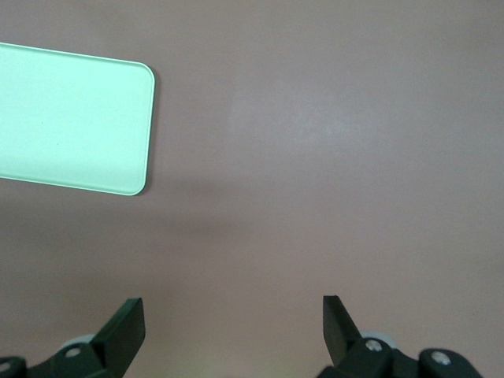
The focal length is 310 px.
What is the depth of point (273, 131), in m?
0.61
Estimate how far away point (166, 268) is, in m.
0.66
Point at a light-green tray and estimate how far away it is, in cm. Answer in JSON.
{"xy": [75, 110], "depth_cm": 61.3}
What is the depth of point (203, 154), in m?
0.62
